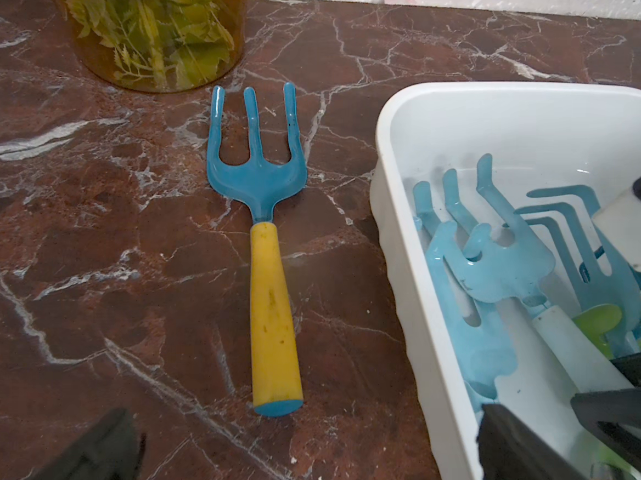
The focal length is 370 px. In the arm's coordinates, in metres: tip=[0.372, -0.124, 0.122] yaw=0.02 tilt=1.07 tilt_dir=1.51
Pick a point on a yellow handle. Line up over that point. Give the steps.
Yellow handle: pixel (276, 372)
Going straight down, the gripper lands at: (274, 452)
Gap right in the picture ~ -0.001 m
Gap up in the picture ~ 0.031 m
Picture right, in the arm's axes = (cos(yaw), sin(yaw)) = (cos(0.02), sin(0.02)) = (1.000, 0.020)
Picture up, in the arm's axes = (-sin(yaw), cos(yaw)) = (-0.020, 1.000)
Move = gap right * picture right + gap up * picture up = -0.001 * (1.000, 0.020) + 0.031 * (-0.020, 1.000) = (-0.002, 0.031) m
Target = tip + move = (0.372, -0.124) + (-0.002, 0.031) = (0.370, -0.093) m
Length of the move = sqrt((-0.002)**2 + 0.031**2) = 0.031 m
Lined up to begin with (within 0.02 m)? 0.031 >= 0.02, so no
